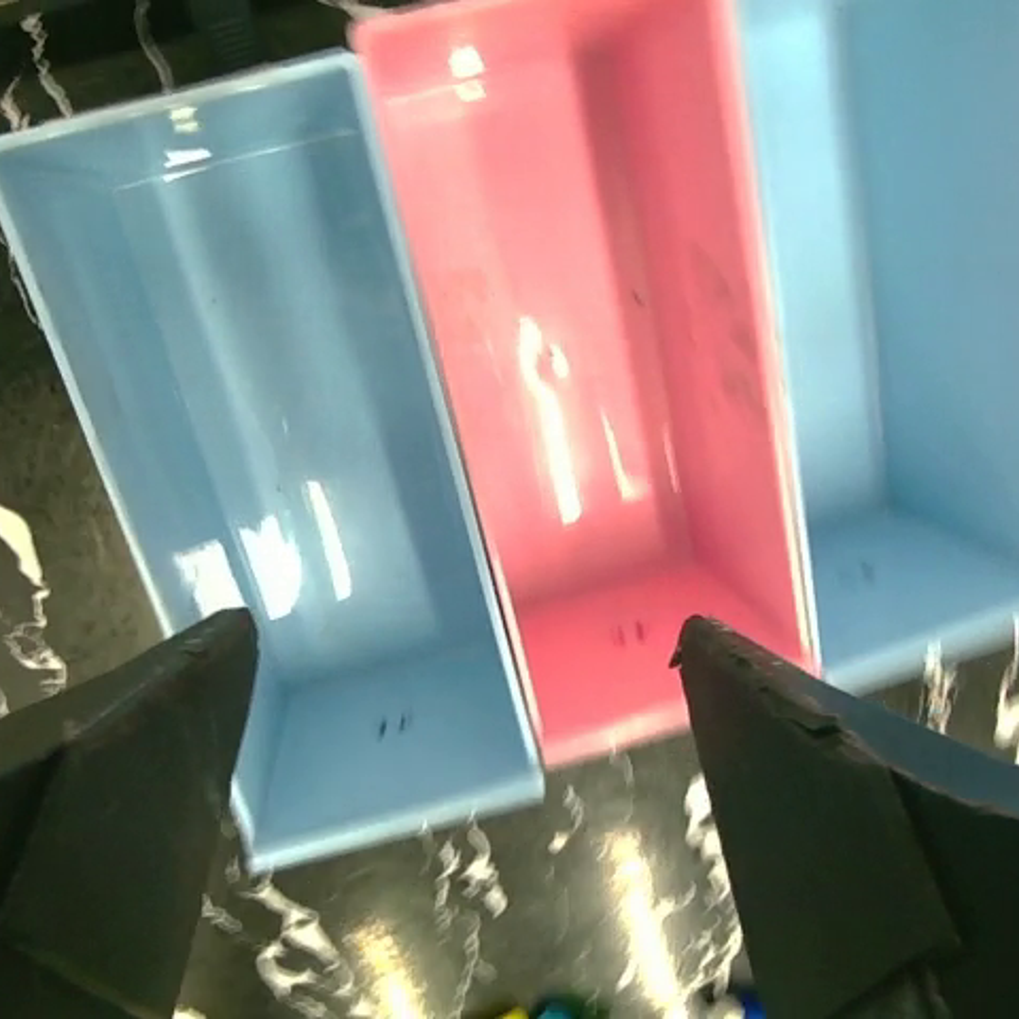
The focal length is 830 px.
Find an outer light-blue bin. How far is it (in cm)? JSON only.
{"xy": [206, 243], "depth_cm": 22.5}
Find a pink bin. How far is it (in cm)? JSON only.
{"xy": [565, 136], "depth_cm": 23.0}
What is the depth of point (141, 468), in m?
0.19
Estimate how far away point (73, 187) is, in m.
0.19
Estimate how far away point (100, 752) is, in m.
0.09
